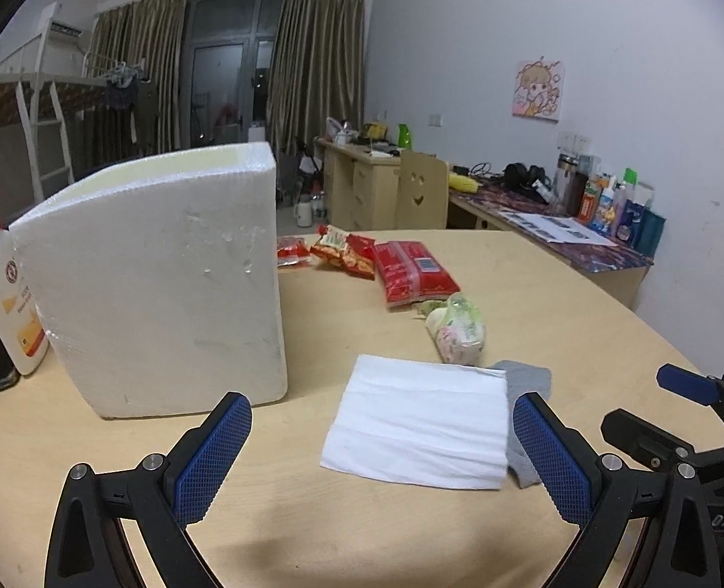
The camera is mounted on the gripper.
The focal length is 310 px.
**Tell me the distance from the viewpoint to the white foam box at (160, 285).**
From where the picture was taken, the white foam box at (160, 285) is about 0.14 m away.

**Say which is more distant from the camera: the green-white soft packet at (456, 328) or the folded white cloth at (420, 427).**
Of the green-white soft packet at (456, 328) and the folded white cloth at (420, 427), the camera is farther from the green-white soft packet.

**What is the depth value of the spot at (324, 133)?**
From where the picture was taken, the spot at (324, 133) is about 3.14 m away.

